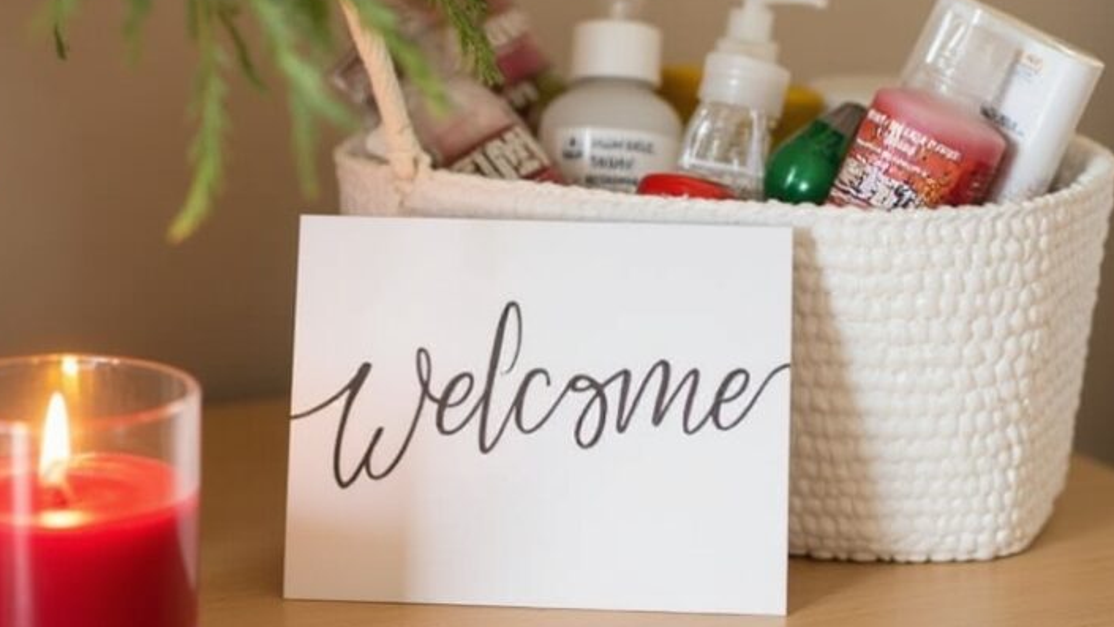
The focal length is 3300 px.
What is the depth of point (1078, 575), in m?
1.04
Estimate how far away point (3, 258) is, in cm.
113.9
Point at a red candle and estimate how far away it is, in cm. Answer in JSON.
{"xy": [63, 572], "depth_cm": 89.9}
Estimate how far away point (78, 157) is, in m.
1.15
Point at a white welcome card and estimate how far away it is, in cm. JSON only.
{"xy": [539, 412], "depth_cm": 100.0}
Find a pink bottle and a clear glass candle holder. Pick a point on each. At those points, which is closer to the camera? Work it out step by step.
Pink bottle: pixel (933, 122), depth: about 100.9 cm
Clear glass candle holder: pixel (65, 542), depth: about 90.1 cm
Comparison: 90.1 < 100.9
Closer: clear glass candle holder
